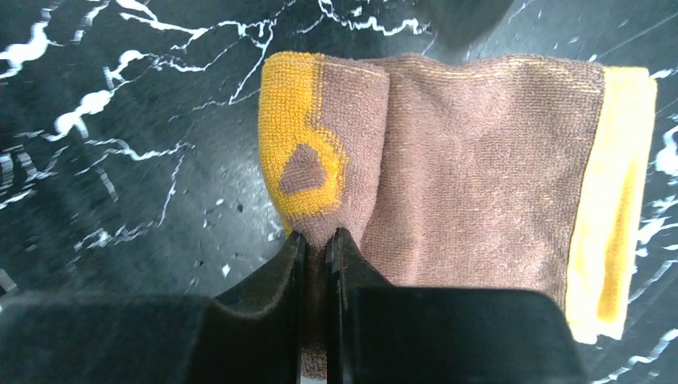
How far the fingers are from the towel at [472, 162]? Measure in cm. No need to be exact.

7

